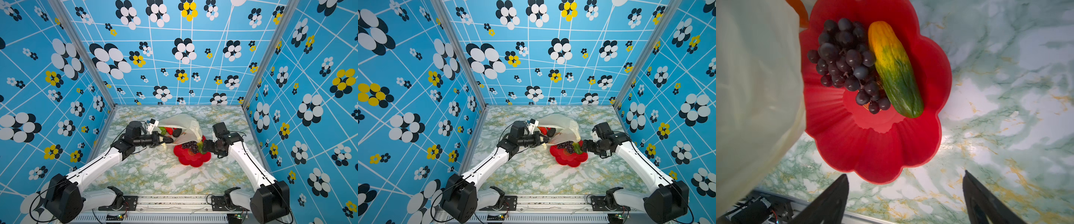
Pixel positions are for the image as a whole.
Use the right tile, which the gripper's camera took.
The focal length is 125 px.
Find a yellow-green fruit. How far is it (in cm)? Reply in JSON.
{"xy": [894, 71], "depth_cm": 14.9}
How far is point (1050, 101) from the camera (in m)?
0.158
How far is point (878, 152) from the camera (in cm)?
21.8
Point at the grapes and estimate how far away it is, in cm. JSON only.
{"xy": [845, 60], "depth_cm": 14.3}
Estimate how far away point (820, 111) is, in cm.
23.1
